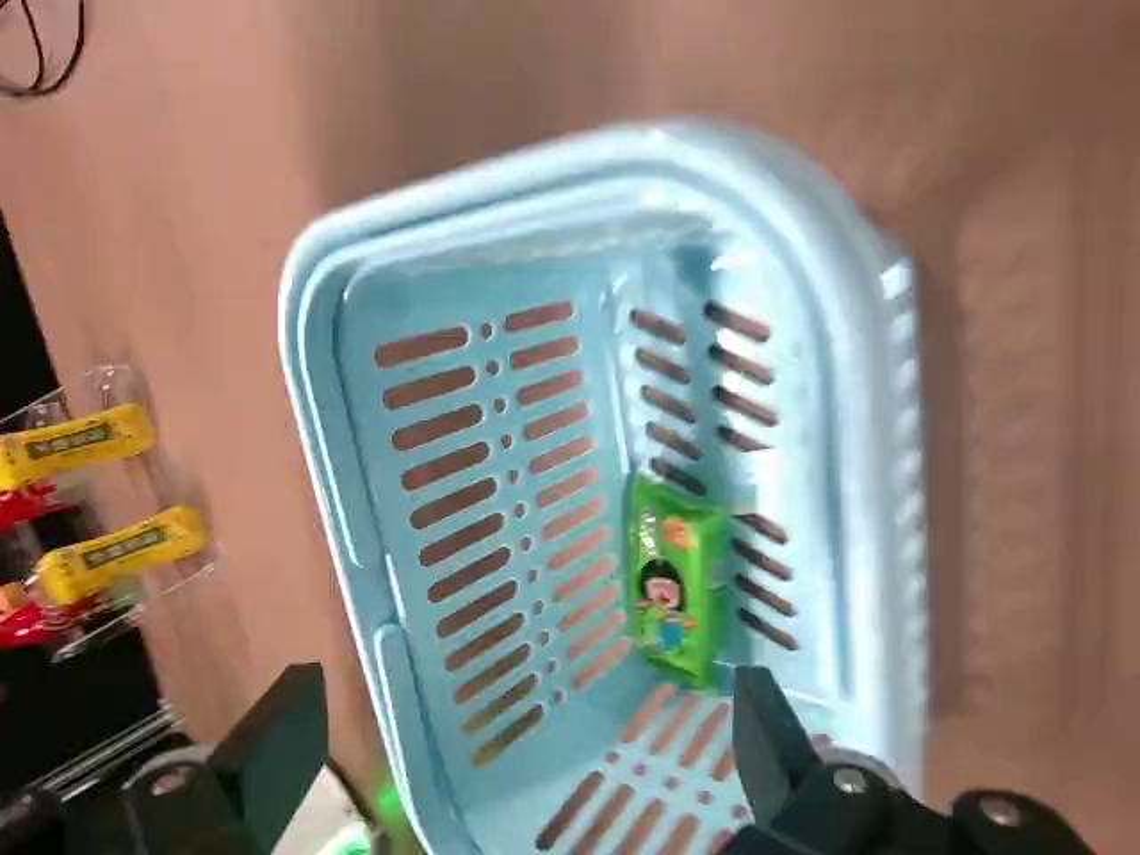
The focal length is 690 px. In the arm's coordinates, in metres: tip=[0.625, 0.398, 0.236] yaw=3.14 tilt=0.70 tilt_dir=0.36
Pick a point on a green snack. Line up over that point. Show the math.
Green snack: at (679, 533)
Going straight down, the gripper lands at: (854, 414)
Offset right in the image: about -0.074 m
Offset up in the image: about -0.074 m
Image right, in the arm's axes = (cos(yaw), sin(yaw)) = (cos(3.14), sin(3.14)) = (-1.000, 0.002)
Image up, in the arm's axes = (-sin(yaw), cos(yaw)) = (-0.002, -1.000)
Move = offset right * image right + offset up * image up = -0.074 * (-1.000, 0.002) + (-0.074) * (-0.002, -1.000) = (0.074, 0.074) m
New position = tip + move = (0.625, 0.398) + (0.074, 0.074) = (0.699, 0.472) m
Length of the move = sqrt(0.074^2 + 0.074^2) = 0.105 m
Lined up already (within 0.02 m)? 0.105 >= 0.02, so no
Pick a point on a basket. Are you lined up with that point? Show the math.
Basket: at (521, 330)
Going straight down, the gripper lands at: (854, 414)
Offset right in the image: about -0.150 m
Offset up in the image: about 0.033 m
Image right, in the arm's axes = (cos(yaw), sin(yaw)) = (cos(3.14), sin(3.14)) = (-1.000, 0.002)
Image up, in the arm's axes = (-sin(yaw), cos(yaw)) = (-0.002, -1.000)
Move = offset right * image right + offset up * image up = -0.150 * (-1.000, 0.002) + 0.033 * (-0.002, -1.000) = (0.150, -0.033) m
New position = tip + move = (0.625, 0.398) + (0.150, -0.033) = (0.775, 0.365) m
Length of the move = sqrt(0.150^2 + (-0.033)^2) = 0.154 m
Lined up (within 0.02 m)? 0.154 >= 0.02, so no
